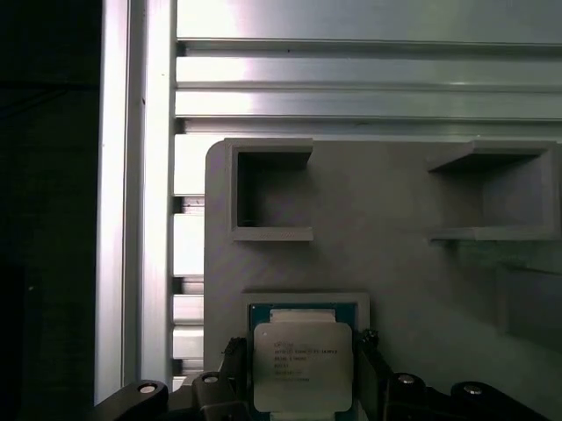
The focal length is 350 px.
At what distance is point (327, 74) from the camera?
0.18 meters

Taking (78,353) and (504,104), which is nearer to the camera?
(504,104)

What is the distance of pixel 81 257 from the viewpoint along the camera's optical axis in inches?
39.33

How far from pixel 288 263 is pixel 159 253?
0.06 meters

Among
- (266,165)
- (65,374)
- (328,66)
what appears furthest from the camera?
(65,374)

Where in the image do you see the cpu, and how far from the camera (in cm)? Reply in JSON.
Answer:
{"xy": [303, 363], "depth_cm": 14.7}

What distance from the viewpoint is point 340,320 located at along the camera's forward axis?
0.15 m

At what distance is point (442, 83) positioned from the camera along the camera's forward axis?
17.9 cm

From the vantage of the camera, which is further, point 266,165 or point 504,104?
point 504,104

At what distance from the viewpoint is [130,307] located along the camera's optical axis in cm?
17.2

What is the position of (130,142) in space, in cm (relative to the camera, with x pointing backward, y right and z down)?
(-17.5, -7.5, -3.7)

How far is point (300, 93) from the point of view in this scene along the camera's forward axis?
0.18 meters

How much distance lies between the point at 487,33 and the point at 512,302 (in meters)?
0.14

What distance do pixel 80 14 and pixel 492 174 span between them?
49.08 inches

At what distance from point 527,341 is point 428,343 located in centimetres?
4.9

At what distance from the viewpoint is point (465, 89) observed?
0.588 feet

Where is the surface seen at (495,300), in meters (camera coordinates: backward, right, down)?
(-0.167, 0.105, 0.041)

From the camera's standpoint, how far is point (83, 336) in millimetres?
986
